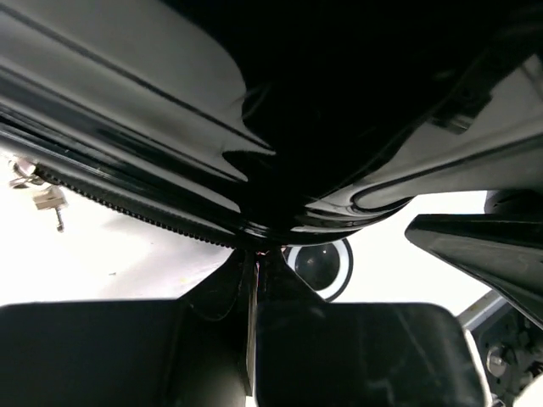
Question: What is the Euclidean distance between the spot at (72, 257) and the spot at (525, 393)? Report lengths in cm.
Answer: 47 centimeters

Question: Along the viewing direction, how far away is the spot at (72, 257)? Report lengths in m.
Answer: 0.20 meters

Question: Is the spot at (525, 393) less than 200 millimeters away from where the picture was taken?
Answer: nope

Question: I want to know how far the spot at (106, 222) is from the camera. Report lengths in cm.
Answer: 21 centimeters

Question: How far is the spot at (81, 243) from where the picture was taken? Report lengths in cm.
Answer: 20 centimeters

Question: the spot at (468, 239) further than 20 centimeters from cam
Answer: nope

